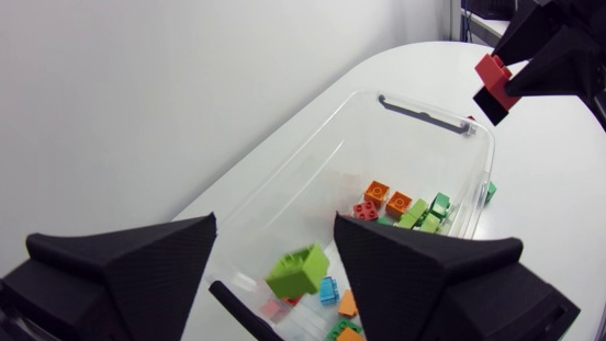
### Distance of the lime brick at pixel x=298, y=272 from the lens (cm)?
Roughly 13.7 cm.

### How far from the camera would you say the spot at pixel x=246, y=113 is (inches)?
Roughly 19.8 in.

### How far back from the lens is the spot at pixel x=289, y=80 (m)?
Roughly 0.551 m.

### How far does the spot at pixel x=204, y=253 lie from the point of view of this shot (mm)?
Roughly 92 mm.

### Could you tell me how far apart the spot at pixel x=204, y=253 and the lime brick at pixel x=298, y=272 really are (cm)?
Roughly 6.4 cm.

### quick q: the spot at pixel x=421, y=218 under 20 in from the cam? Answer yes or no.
Yes.

